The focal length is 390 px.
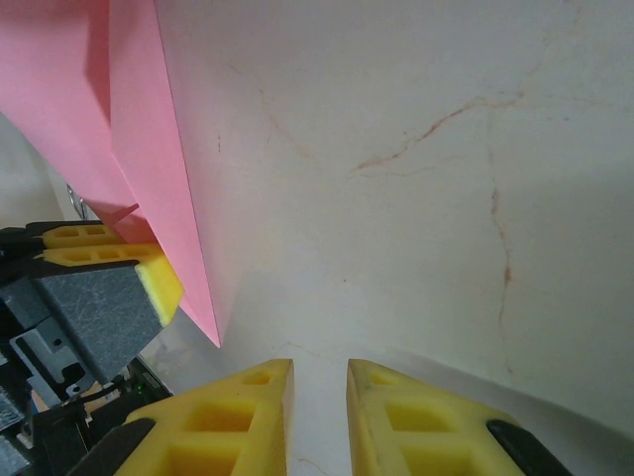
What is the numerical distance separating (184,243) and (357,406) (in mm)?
142

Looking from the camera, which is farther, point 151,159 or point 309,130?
point 151,159

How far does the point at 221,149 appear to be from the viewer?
155 mm

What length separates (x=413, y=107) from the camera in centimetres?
8.5

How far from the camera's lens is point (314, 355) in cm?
15.0

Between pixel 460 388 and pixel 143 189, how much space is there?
148 millimetres

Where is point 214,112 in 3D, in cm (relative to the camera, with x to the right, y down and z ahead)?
(-3.9, -4.8, 15.0)

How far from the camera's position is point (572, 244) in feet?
0.229

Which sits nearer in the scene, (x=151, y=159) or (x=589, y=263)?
(x=589, y=263)

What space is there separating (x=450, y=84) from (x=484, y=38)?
0.010 meters

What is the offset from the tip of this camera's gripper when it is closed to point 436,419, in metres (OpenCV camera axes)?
(0.021, 0.000, -0.023)

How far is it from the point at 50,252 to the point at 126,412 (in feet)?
1.001

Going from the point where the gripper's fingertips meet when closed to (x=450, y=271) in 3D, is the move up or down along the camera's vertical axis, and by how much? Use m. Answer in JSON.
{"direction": "up", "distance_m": 0.026}

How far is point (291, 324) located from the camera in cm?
15.6

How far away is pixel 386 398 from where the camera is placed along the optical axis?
71 mm

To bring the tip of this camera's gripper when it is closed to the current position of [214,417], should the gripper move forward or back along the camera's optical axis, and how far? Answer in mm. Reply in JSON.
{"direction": "back", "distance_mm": 21}

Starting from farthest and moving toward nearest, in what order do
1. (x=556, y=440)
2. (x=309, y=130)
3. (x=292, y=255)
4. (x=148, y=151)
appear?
1. (x=148, y=151)
2. (x=292, y=255)
3. (x=309, y=130)
4. (x=556, y=440)

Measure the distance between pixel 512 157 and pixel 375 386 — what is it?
51 millimetres

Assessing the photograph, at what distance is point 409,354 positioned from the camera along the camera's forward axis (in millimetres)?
110

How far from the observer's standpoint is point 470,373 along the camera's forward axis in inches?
3.78

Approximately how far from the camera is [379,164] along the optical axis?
97mm

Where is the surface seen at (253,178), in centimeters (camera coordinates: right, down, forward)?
(-2.3, -2.2, 14.4)

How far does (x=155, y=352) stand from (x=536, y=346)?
383 millimetres

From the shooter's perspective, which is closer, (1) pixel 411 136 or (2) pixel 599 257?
(2) pixel 599 257

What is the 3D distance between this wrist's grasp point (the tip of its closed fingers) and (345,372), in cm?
4.7

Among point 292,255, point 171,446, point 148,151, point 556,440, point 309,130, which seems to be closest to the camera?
point 171,446

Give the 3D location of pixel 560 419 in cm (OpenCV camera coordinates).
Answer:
(5.2, 3.9, 8.2)
